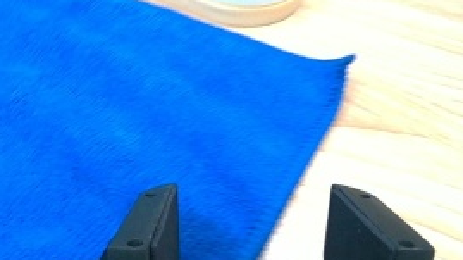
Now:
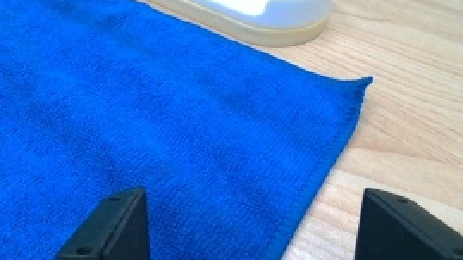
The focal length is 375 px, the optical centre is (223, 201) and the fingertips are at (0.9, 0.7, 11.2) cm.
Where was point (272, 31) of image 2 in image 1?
[245, 10]
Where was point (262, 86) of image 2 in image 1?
[239, 69]
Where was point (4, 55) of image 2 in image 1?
out of view
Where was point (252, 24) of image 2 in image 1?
[223, 4]
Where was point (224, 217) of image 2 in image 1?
[200, 209]
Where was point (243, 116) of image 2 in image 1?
[220, 100]
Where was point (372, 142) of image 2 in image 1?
[354, 120]
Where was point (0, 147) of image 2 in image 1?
out of view
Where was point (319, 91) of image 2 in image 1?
[300, 72]
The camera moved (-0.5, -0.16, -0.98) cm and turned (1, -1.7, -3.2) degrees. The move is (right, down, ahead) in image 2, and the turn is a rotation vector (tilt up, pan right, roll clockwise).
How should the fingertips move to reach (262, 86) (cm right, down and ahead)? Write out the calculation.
Match in image 1: (239, 69)
Lens distortion: small
Without the rotation = (239, 69) rotated by (-1, 1.7, 3.2) degrees = (257, 77)
Parallax in y = 77 - 86 = -9 px, too small to triangulate
Estimated depth ~ 18.4 cm
Right of the camera = (x - centre x) * depth / focal length = (262 - 223) * 18.4 / 375 = 1.9 cm
Down from the camera = (y - centre y) * depth / focal length = (86 - 201) * 18.4 / 375 = -5.6 cm
From the fingertips = (right, down, depth) - fingertips = (1.9, -5.6, 18.4) - (0.9, 0.7, 11.2) = (1.0, -6.3, 7.2) cm
Would the fingertips close on that exact spot? no
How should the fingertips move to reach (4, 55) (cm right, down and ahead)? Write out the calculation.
Match in image 1: out of view, so can't triangulate
Estimated depth ~ 19.5 cm
Right of the camera = (x - centre x) * depth / focal length = (4 - 223) * 19.5 / 375 = -11.4 cm
Down from the camera = (y - centre y) * depth / focal length = (55 - 201) * 19.5 / 375 = -7.6 cm
From the fingertips = (right, down, depth) - fingertips = (-11.4, -7.6, 19.5) - (0.9, 0.7, 11.2) = (-12.3, -8.3, 8.3) cm
Would the fingertips close on that exact spot? no
